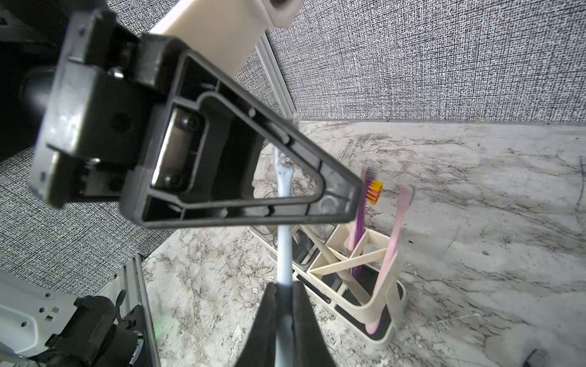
Looking through the camera, point 128,313 is about 48.7cm away.
In terms of distance to the camera, between point 471,168 and point 367,350 the larger belongs to point 471,168.
Point 95,332 sits 33.2cm from the camera.
In camera coordinates, point 76,252 has a depth of 58.8cm.
A straight line from point 367,350 to point 339,341 would be 3.6cm long.
The Euclidean distance from point 128,313 to point 471,168 measures 79.5cm.
